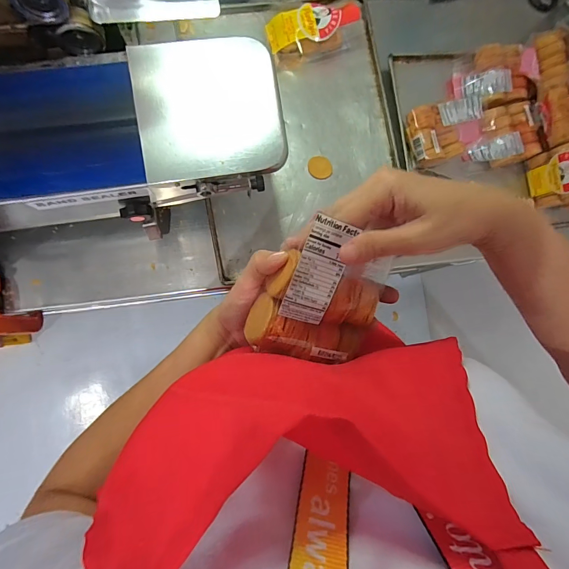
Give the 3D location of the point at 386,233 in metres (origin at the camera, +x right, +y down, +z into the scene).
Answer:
(0.068, -0.034, 0.231)

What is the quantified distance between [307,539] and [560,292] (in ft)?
0.811

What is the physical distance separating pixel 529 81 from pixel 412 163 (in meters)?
0.224

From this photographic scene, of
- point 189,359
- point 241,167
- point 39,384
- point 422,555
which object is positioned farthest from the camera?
point 39,384

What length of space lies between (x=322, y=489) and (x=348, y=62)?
63.3 cm

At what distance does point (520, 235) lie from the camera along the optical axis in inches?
9.74

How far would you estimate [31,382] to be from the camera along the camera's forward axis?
1.236 metres

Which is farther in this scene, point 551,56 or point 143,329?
point 143,329

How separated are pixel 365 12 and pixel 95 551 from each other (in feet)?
2.466

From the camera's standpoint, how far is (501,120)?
0.575 m

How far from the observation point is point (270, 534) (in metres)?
0.159

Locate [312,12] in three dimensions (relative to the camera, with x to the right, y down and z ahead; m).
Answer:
(0.043, -0.409, 0.523)

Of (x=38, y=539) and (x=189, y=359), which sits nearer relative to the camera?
(x=38, y=539)

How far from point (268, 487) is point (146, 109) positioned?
380 mm

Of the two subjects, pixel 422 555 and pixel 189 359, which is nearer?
pixel 422 555

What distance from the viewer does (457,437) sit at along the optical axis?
19.0 cm

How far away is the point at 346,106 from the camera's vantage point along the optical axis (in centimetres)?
57.8

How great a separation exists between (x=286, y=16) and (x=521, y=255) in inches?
19.71

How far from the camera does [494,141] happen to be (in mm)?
575

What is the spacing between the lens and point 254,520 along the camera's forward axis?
0.166m

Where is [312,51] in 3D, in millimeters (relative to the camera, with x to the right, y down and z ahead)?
(46, -388, 578)

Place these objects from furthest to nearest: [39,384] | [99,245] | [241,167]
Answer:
[39,384]
[99,245]
[241,167]

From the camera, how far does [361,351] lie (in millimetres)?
298
